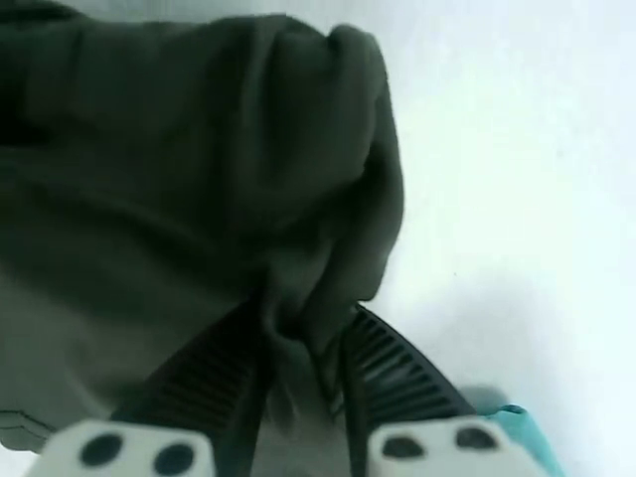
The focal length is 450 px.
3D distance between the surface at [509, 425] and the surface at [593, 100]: 133 mm
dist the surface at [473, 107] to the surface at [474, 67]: 14 mm
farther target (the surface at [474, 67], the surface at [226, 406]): the surface at [474, 67]
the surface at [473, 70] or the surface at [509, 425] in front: the surface at [473, 70]
